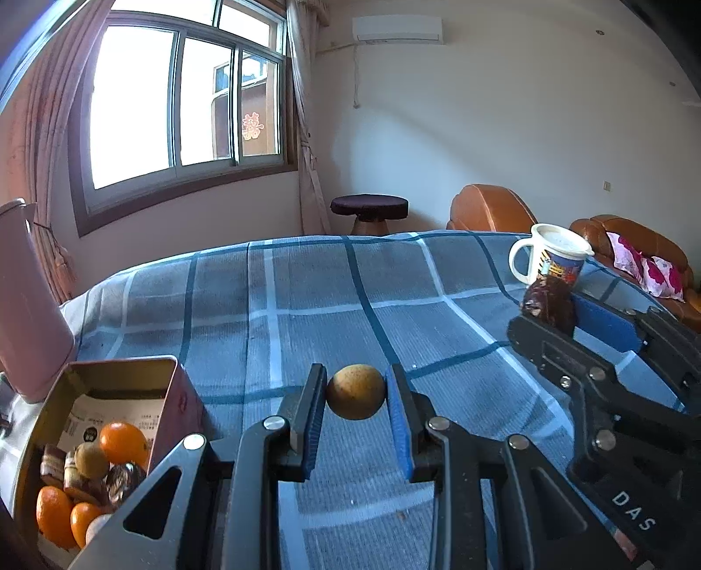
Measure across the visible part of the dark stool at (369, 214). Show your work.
Actual size ~ 55.0 cm
Endpoints: (336, 213), (406, 216)
Size in pixels = sqrt((406 - 336)**2 + (216 - 213)**2) = 70 px
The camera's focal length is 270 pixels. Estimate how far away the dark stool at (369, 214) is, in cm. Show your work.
Depth = focal length * actual size / size in pixels = 270 * 55.0 / 70 = 212.1 cm
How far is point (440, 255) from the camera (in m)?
0.359
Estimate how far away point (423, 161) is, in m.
2.139
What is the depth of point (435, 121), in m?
1.915
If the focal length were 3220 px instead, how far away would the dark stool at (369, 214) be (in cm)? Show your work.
Depth = focal length * actual size / size in pixels = 3220 * 55.0 / 70 = 2530.0 cm
